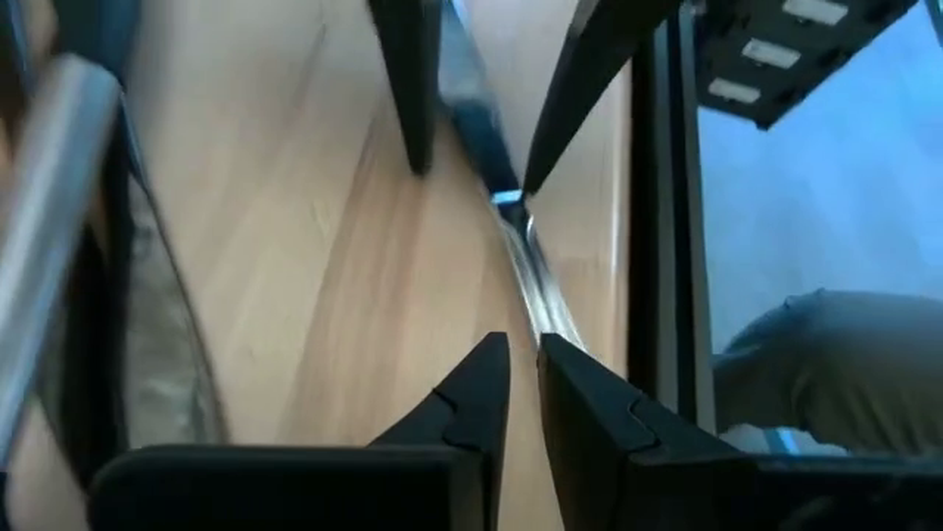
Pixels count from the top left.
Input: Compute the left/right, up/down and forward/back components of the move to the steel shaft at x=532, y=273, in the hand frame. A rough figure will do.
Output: right by 0 in, up by 0 in and forward by 2 in
